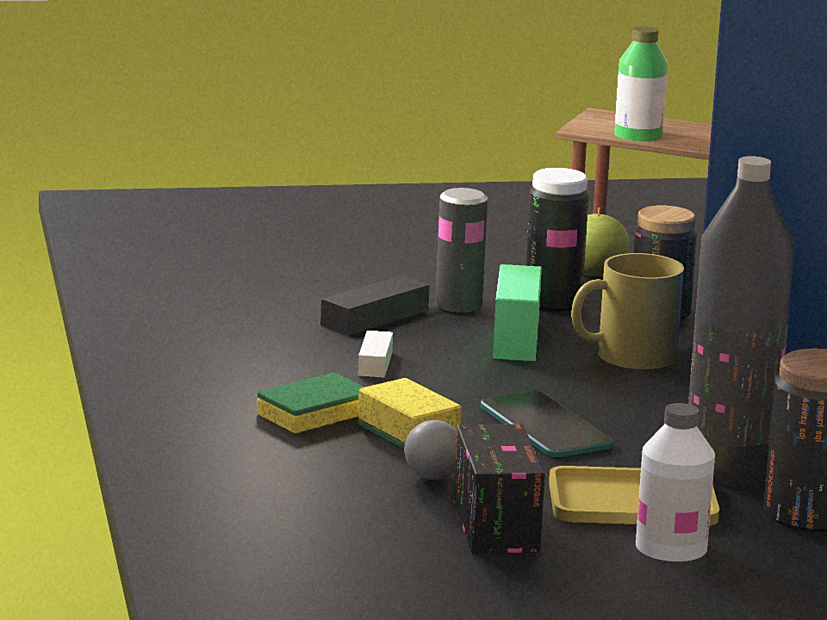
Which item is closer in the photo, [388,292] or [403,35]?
[388,292]

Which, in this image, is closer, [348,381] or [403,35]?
[348,381]

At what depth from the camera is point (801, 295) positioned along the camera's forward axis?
2709 millimetres

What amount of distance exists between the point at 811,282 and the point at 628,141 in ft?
1.739

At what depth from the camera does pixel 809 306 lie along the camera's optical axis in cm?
271.1

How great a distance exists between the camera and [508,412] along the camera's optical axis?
2.733m

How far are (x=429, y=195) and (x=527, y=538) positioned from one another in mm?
1088

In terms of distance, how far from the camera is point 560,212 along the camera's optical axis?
9.866 ft

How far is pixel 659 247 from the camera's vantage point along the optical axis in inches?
117.86

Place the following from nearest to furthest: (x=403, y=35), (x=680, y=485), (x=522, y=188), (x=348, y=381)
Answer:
1. (x=680, y=485)
2. (x=348, y=381)
3. (x=522, y=188)
4. (x=403, y=35)

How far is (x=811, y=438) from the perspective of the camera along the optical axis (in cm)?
246.5

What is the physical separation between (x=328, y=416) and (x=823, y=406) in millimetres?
517

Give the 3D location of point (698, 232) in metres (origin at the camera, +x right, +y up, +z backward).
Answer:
(0.352, 0.096, -3.354)

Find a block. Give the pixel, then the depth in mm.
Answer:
(374, 305), 2970 mm

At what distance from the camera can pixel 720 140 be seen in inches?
105.13

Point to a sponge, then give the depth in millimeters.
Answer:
(310, 402), 2690 millimeters

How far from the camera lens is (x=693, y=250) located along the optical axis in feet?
9.878

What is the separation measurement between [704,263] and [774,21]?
257 mm

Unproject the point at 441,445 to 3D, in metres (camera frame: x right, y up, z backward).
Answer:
(0.026, -0.128, -2.550)
